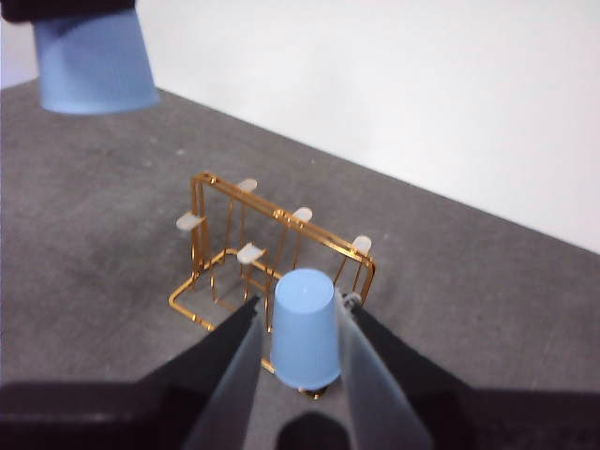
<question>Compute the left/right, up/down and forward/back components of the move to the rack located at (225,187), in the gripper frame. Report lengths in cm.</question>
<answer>9 to the left, 6 down and 35 forward</answer>
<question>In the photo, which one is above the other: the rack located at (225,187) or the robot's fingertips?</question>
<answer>The rack located at (225,187)</answer>
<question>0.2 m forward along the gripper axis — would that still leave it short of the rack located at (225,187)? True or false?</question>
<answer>True</answer>
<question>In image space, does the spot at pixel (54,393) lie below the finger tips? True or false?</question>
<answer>True</answer>
